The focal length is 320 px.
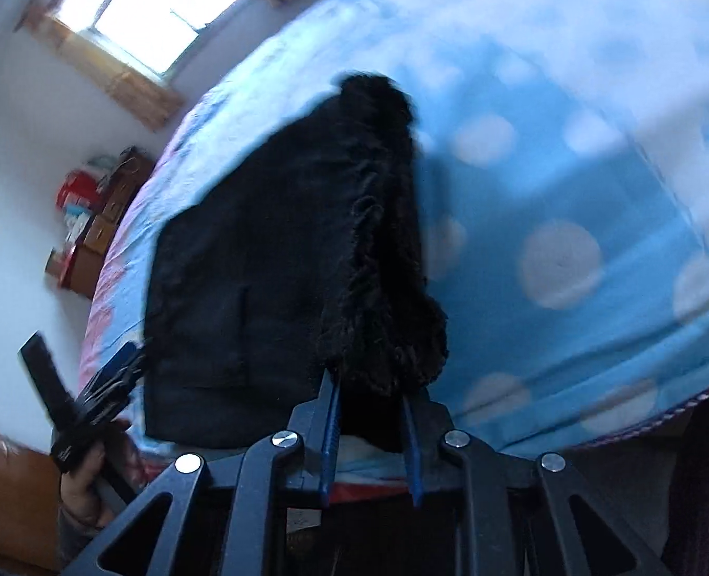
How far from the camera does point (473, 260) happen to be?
114 mm

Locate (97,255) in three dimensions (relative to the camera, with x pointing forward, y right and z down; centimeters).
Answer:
(157.5, -165.2, -21.8)

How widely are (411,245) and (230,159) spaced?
15.04 inches

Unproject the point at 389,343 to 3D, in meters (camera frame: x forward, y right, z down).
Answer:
(0.100, 0.011, 0.018)

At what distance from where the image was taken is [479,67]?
14.5cm

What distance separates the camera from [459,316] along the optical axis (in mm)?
115

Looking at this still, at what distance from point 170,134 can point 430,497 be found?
113.49 inches

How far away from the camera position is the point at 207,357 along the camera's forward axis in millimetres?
205

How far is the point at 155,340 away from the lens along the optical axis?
25.6 cm

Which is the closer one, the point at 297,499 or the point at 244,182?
the point at 297,499

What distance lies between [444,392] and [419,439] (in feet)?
0.13

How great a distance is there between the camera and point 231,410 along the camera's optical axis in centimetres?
18.3

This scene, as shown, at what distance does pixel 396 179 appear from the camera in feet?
0.43

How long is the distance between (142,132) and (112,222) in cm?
88.2

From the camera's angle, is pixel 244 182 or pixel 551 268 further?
pixel 244 182

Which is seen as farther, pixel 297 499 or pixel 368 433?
pixel 368 433

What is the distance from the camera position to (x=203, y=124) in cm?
75.7

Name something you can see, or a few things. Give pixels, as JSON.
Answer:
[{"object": "pants", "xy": [384, 300]}]
